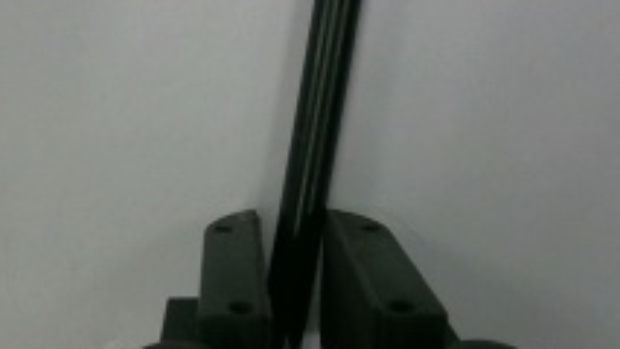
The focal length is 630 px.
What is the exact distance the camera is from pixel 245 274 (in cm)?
7.8

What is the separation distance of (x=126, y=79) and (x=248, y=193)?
0.028 metres

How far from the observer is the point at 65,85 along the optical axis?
10.3 cm

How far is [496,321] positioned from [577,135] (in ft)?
0.110

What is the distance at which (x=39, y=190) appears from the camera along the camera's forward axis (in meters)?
0.104

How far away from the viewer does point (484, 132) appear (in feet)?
0.353

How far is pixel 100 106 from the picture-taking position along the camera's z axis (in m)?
0.104

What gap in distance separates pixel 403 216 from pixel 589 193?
0.031m

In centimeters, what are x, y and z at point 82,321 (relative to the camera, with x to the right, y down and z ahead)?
(-4.0, 2.6, 10.6)

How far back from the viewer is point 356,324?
0.077 meters

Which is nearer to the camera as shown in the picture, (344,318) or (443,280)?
(344,318)

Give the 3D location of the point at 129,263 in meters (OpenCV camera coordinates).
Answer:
(-0.031, 0.015, 0.106)

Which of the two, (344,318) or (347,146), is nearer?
(344,318)

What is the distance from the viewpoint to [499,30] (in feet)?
0.350

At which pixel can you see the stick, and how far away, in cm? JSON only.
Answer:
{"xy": [333, 47], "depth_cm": 10.4}

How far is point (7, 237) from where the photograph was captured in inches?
4.10

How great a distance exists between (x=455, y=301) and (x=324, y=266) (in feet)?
0.091

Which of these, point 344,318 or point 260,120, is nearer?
point 344,318
